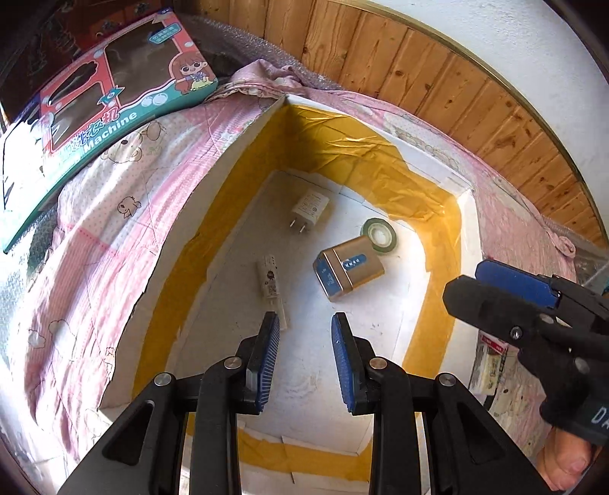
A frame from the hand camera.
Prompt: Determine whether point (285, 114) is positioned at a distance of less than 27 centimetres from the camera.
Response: yes

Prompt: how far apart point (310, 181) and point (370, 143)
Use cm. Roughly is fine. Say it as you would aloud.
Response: eleven centimetres

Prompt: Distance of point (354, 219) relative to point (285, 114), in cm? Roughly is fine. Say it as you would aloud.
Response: sixteen centimetres

